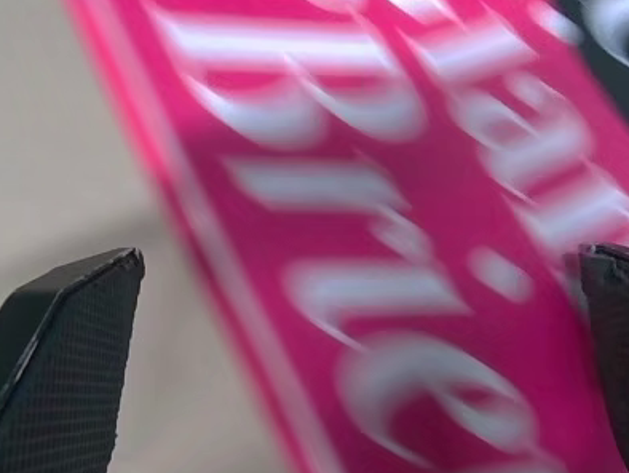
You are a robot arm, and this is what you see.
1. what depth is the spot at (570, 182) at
114 mm
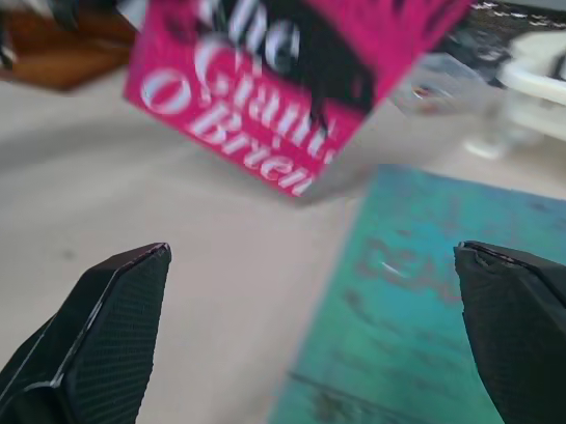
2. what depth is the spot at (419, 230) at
276 mm
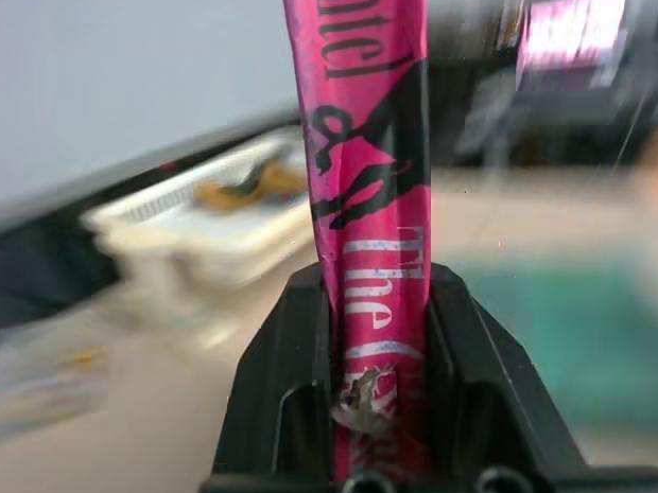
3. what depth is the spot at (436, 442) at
67 mm
